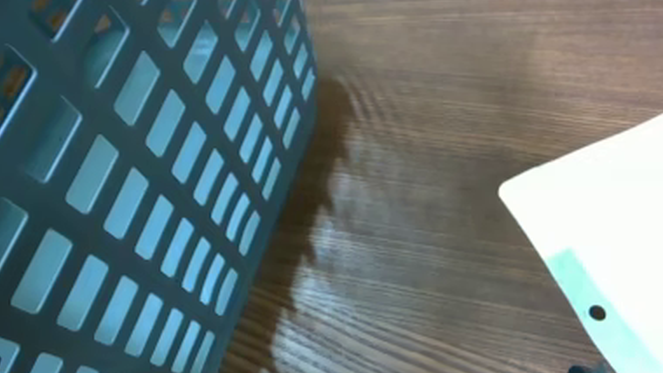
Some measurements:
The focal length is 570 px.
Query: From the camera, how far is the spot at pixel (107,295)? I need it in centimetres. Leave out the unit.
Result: 20.0
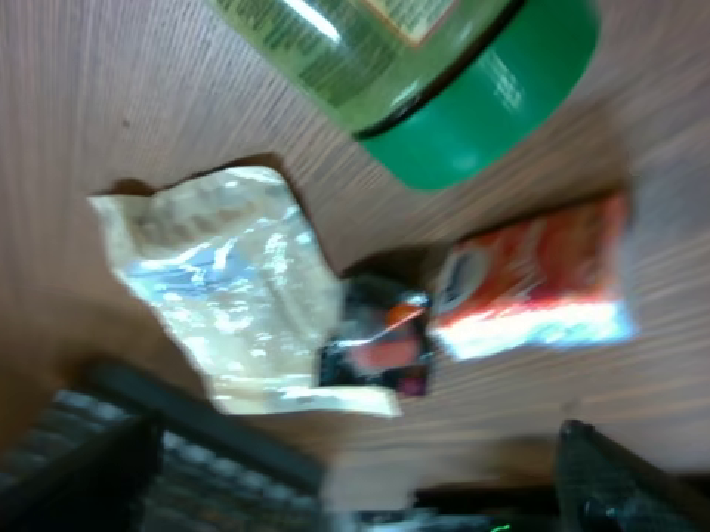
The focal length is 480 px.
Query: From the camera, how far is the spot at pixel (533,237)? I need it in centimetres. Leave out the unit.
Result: 18.9
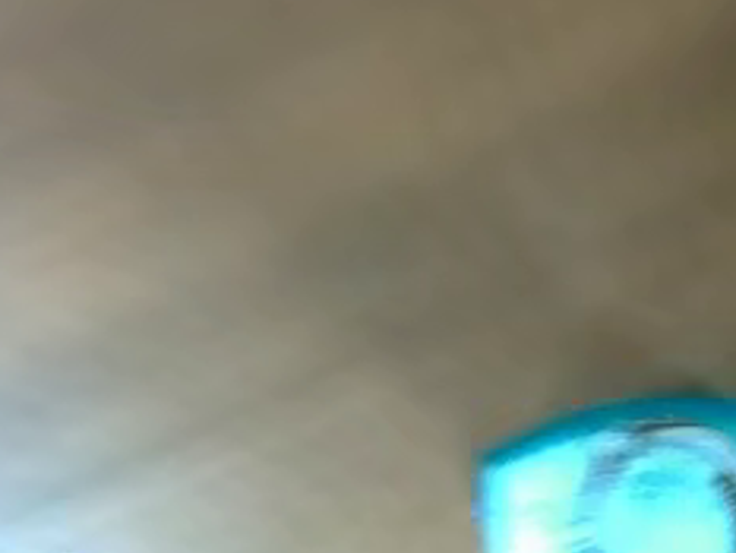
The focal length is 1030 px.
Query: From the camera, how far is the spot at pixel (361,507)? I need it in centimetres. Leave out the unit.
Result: 32.7
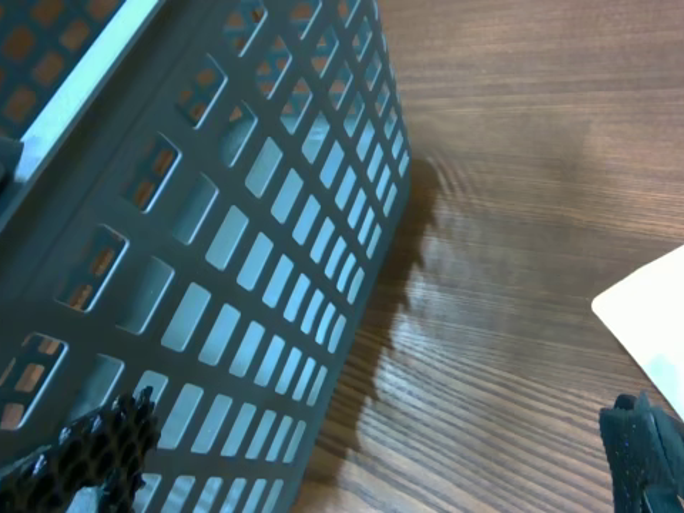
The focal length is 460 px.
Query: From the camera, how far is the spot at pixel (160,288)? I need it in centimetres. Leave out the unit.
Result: 16.8
